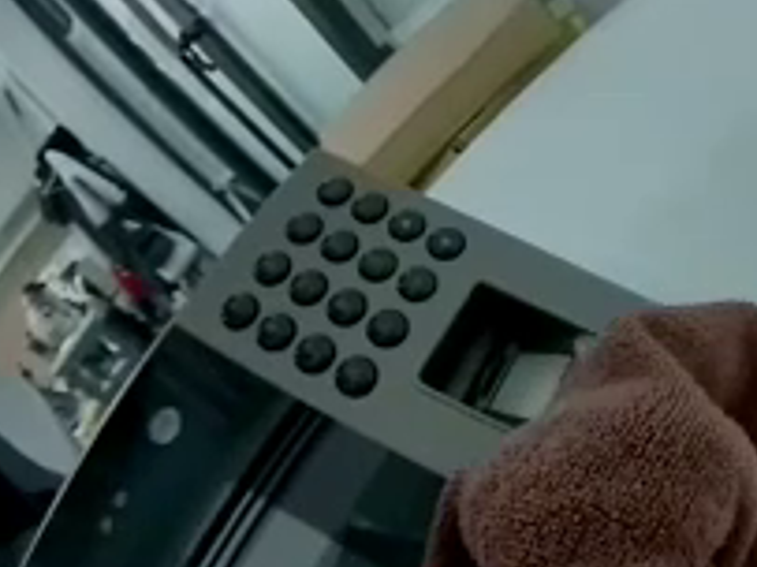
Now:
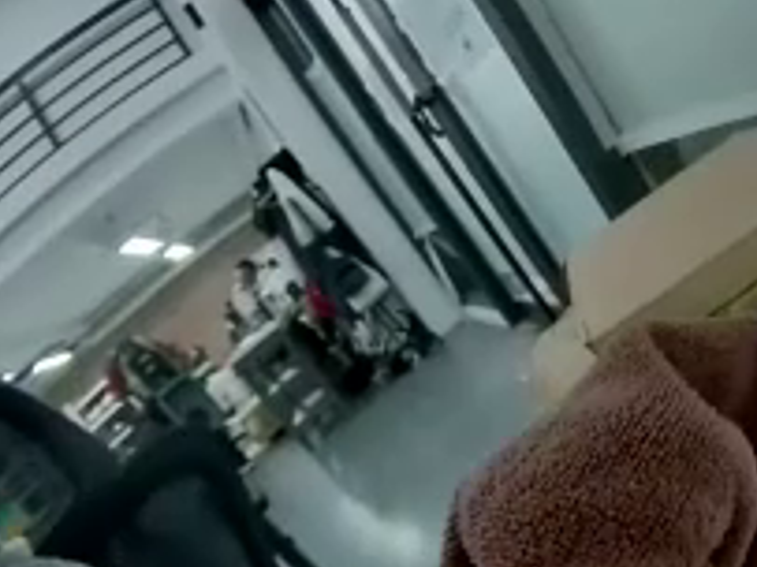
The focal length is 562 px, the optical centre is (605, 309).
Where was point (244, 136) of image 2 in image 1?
[15, 124]
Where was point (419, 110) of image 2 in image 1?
[187, 47]
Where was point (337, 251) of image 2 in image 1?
[135, 223]
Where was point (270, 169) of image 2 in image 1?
[48, 152]
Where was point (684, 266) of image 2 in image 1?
[413, 103]
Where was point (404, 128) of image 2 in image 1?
[176, 71]
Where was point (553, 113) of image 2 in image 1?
[320, 21]
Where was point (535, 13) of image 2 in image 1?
out of view
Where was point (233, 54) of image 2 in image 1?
out of view
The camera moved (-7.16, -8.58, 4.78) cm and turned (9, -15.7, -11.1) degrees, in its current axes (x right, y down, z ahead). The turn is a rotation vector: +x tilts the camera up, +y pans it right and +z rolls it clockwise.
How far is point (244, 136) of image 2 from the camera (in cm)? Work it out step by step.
In image 1: (15, 124)
Lens distortion: too large to triangulate
Estimated depth ≈ 378.0 cm
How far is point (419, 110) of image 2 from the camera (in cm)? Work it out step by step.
In image 1: (187, 47)
Lens distortion: too large to triangulate
Estimated depth ≈ 191.8 cm
